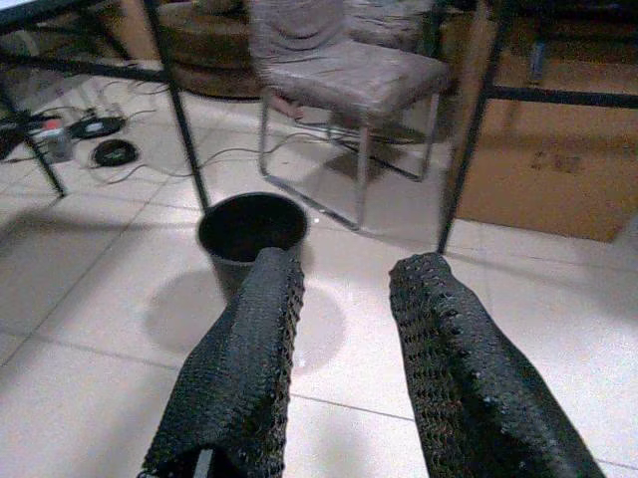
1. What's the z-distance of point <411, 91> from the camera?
104.9 cm
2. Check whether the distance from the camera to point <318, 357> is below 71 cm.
No
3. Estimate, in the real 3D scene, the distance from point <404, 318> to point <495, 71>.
88.3 cm
